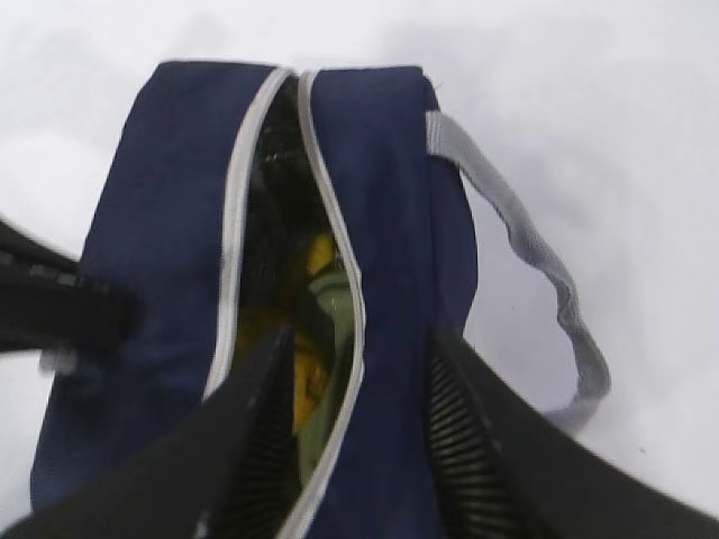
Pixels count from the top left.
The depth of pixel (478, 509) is 3.1 inches.
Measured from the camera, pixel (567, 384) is 13.7 inches away.
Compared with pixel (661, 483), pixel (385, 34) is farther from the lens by 6.5 inches.
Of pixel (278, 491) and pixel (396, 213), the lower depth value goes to pixel (278, 491).
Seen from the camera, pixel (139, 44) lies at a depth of 21.2 inches.
